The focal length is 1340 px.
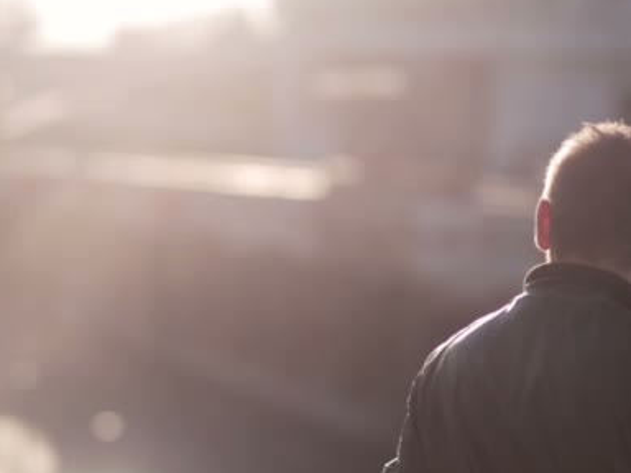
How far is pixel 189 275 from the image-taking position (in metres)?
37.3

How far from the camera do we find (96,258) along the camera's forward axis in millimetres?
41826

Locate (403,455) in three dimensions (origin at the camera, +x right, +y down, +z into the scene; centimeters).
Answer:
(18, 44, 270)

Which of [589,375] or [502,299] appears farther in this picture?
[502,299]

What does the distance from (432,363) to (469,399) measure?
0.16m

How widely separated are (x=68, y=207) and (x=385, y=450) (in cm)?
1935

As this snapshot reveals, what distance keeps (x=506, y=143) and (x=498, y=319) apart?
38.7m

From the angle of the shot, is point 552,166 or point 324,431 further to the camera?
point 324,431

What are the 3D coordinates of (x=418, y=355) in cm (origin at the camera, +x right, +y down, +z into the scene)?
(208, 242, 2729)

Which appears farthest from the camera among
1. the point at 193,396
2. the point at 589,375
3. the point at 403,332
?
the point at 193,396

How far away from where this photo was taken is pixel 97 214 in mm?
40610

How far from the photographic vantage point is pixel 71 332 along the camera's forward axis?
41504 millimetres

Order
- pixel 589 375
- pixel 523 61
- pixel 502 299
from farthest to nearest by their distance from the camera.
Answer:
pixel 523 61 > pixel 502 299 > pixel 589 375

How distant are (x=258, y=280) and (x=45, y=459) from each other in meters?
9.08

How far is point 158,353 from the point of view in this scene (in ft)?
125

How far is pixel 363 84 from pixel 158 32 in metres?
31.8

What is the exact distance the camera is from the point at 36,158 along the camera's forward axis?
48568 mm

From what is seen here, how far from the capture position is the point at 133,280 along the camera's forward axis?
133ft

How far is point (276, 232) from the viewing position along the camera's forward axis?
2985 cm

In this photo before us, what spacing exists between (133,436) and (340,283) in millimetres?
5611

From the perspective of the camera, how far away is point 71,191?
41.9 m

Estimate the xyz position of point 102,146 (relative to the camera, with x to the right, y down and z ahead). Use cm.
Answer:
(-956, -402, 6026)

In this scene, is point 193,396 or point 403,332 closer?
point 403,332
